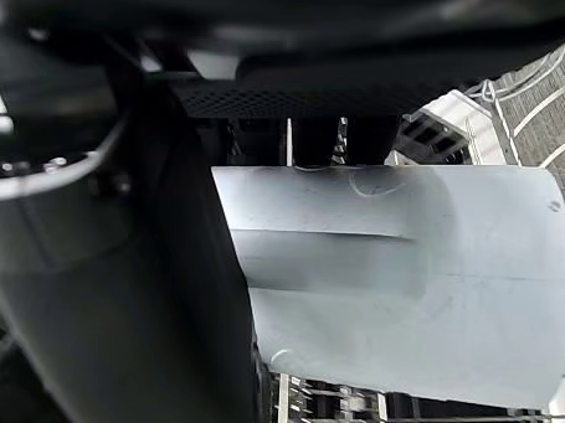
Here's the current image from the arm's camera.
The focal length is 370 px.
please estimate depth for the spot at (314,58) 2.1 in
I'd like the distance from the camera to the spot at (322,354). 3.8 in
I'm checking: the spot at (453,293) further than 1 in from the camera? yes
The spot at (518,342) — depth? 3.3 in
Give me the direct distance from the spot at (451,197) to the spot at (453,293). 0.9 in
